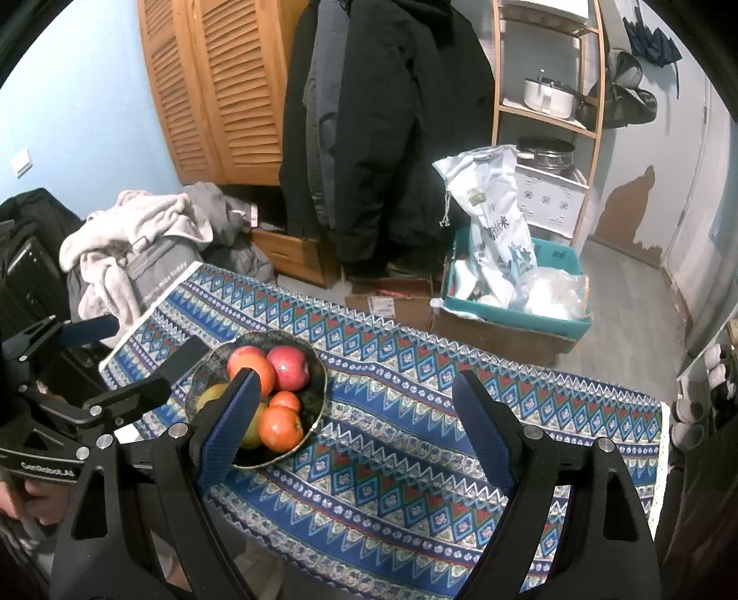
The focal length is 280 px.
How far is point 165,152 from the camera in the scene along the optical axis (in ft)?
3.133

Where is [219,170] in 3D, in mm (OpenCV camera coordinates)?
(-518, -483, 902)

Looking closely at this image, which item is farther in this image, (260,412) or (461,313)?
(461,313)

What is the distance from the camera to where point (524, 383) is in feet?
1.226

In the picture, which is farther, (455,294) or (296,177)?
(296,177)

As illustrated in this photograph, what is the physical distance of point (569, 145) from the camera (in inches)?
23.17

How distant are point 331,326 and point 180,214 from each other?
548 mm

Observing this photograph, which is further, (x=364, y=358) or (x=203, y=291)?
(x=203, y=291)

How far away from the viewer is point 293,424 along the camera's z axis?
33.0 cm

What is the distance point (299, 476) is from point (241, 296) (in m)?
0.396

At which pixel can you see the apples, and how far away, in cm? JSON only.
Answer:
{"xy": [288, 366], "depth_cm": 40.2}

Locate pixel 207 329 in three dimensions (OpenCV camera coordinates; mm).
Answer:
(-320, 65, 546)

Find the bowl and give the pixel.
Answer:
(318, 397)

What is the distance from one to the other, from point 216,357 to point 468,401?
0.469m

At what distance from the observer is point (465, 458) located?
33.5 cm

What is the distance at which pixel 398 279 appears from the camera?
90.4cm

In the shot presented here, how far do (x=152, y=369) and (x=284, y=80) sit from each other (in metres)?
0.760

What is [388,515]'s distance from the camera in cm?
28.6

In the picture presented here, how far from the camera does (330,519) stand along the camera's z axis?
0.275 m
